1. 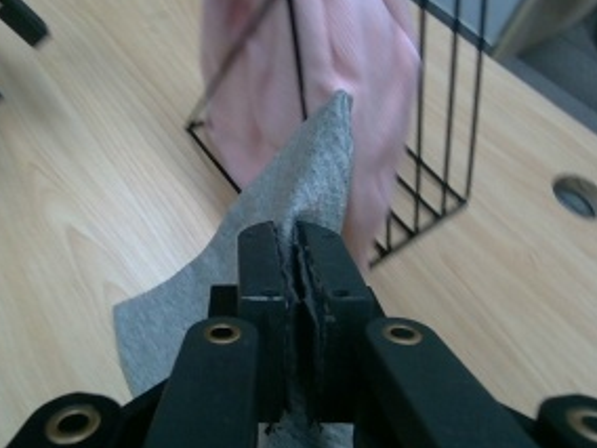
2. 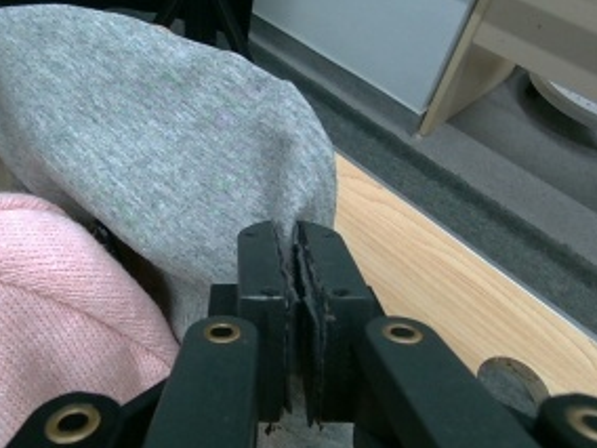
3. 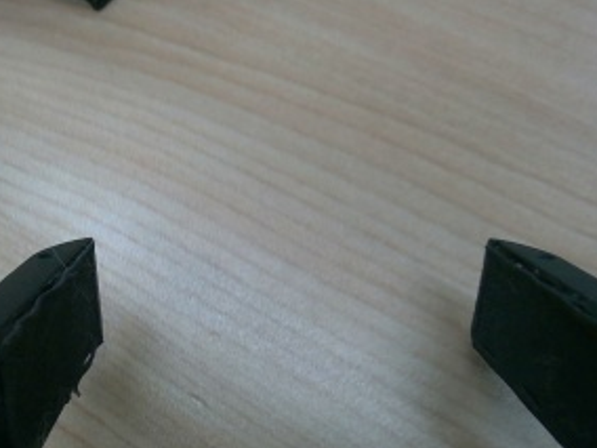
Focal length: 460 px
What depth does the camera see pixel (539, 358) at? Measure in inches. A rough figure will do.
~3 inches
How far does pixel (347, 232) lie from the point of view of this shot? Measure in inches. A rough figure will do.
~5 inches
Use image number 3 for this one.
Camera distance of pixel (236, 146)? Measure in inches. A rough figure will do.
~5 inches
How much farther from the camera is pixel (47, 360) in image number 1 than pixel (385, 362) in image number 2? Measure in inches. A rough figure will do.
8 inches
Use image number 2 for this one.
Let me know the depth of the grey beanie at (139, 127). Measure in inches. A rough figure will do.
~5 inches
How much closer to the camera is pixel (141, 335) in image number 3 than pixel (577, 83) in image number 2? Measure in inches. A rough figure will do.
42 inches
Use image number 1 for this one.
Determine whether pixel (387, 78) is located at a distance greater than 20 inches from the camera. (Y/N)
N
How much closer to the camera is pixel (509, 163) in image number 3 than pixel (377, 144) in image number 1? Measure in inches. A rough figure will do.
5 inches
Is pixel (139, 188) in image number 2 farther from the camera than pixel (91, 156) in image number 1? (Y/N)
N
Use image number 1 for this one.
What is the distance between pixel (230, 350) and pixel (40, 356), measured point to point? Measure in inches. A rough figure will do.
~10 inches
